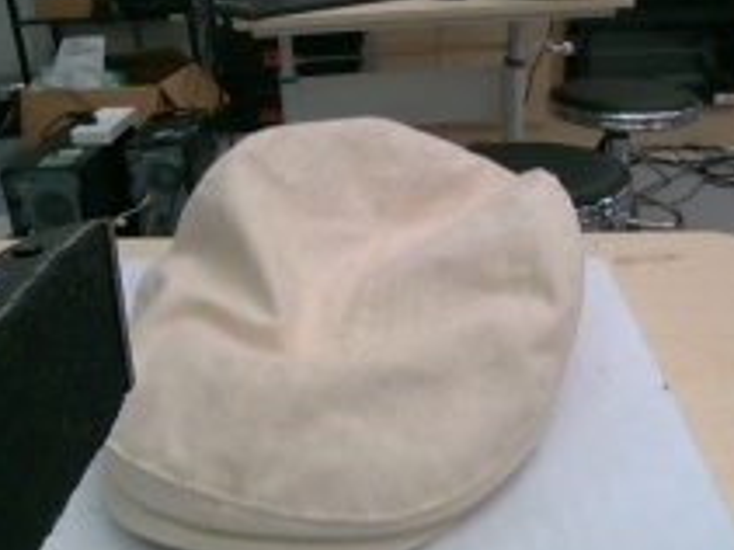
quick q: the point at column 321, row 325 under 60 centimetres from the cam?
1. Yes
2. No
1.
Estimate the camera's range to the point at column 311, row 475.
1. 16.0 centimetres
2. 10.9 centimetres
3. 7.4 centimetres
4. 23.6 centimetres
4.
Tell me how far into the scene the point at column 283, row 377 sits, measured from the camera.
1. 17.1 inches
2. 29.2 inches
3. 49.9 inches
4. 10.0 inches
4.
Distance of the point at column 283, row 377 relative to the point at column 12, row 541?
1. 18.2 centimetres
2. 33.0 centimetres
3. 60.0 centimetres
1.
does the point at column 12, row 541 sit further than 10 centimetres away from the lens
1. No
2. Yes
1.
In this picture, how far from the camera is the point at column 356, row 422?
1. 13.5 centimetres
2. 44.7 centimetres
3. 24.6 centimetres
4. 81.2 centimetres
3.
